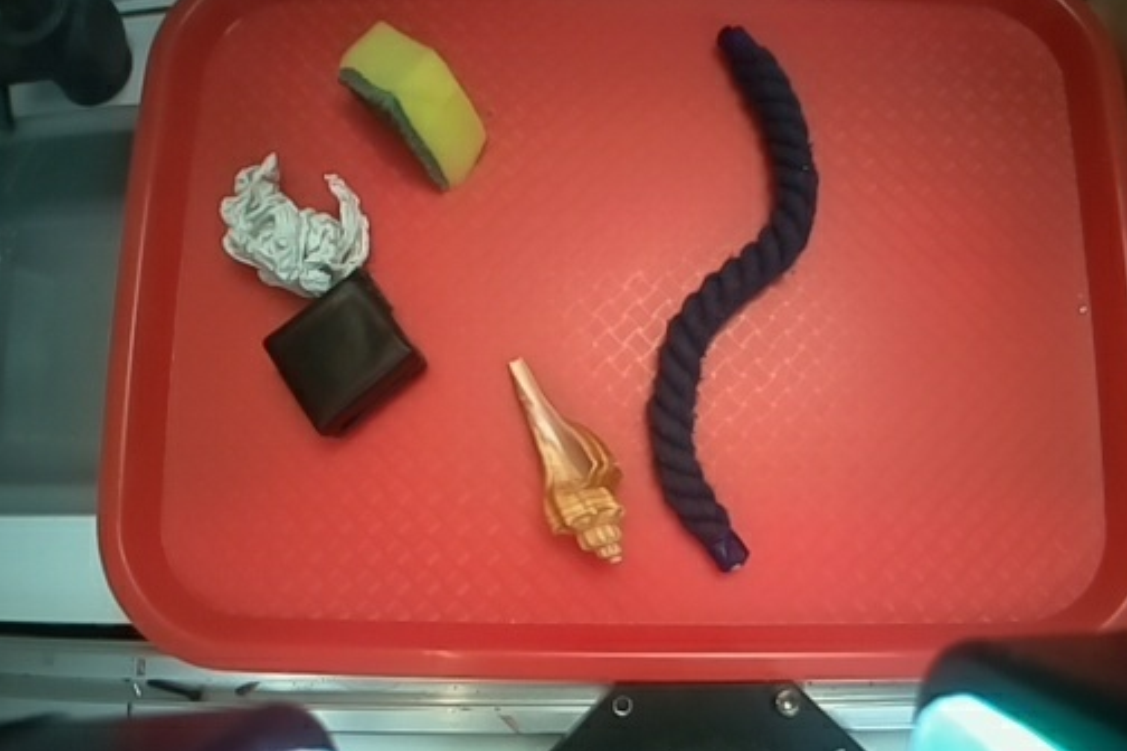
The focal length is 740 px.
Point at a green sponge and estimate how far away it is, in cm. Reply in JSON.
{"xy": [410, 103], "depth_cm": 26.2}
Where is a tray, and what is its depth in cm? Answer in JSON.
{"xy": [949, 307], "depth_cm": 29.3}
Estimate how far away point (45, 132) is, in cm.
30.1
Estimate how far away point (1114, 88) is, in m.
0.294
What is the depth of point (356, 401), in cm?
26.7
